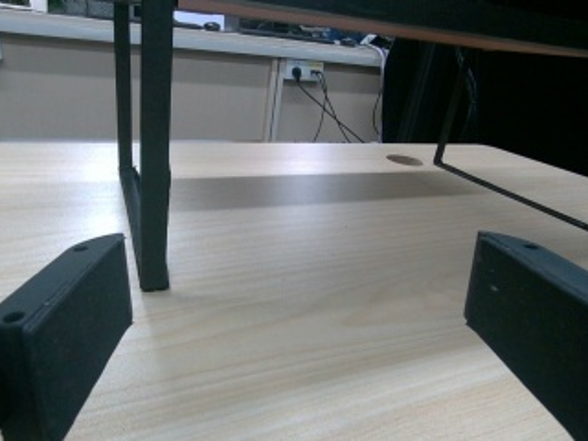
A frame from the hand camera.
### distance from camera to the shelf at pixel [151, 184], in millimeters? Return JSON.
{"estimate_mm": 230}

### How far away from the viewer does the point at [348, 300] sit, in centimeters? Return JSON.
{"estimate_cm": 27.2}

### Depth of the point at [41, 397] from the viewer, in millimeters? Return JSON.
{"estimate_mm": 58}

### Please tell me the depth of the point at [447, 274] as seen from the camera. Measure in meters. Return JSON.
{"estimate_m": 0.327}

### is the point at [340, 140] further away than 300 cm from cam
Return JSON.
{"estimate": false}

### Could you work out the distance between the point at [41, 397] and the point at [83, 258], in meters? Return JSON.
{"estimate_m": 0.027}

